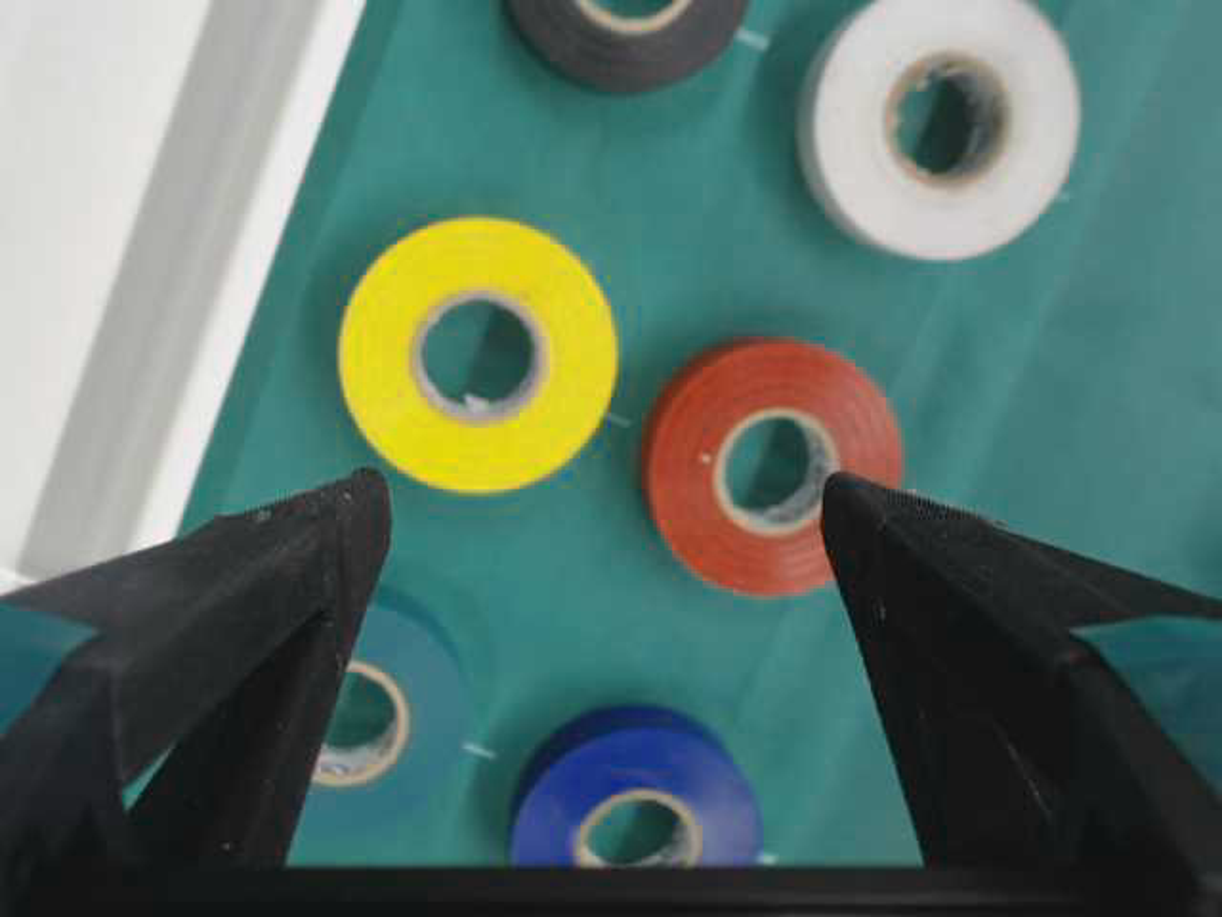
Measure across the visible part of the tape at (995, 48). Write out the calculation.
True size ≈ 7.9 cm
Edges: (799, 129), (1077, 129)
Size in the image = 1077 - 799 = 278 px
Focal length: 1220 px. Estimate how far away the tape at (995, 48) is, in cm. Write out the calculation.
Distance = focal length × true size / size in the image = 1220 × 7.9 / 278 = 34.7 cm
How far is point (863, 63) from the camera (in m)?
0.332
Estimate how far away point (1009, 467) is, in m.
0.380
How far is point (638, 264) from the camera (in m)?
0.352
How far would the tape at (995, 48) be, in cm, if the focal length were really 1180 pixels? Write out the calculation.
Distance = focal length × true size / size in the image = 1180 × 7.9 / 278 = 33.5 cm
